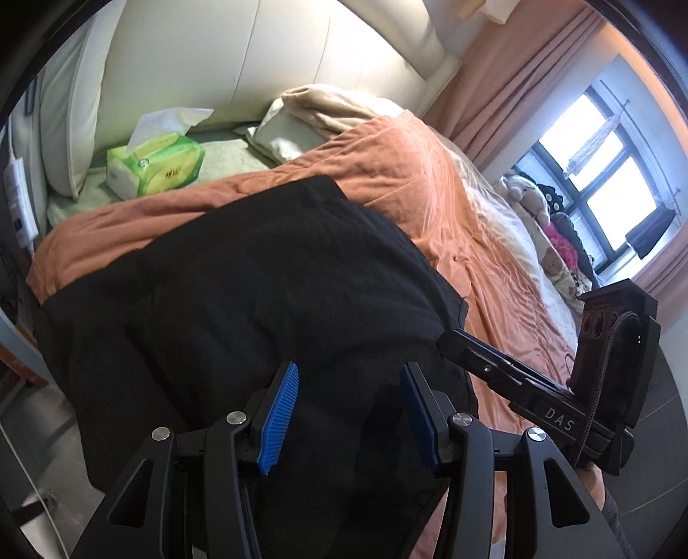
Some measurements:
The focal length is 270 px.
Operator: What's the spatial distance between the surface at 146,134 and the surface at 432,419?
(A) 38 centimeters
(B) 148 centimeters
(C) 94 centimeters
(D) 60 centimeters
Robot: (A)
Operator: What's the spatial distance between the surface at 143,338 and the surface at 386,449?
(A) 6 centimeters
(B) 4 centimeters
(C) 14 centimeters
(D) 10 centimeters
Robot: (C)
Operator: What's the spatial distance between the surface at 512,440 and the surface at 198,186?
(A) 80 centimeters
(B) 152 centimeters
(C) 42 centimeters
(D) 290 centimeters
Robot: (C)
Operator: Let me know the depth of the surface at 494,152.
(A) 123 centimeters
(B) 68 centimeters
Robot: (A)
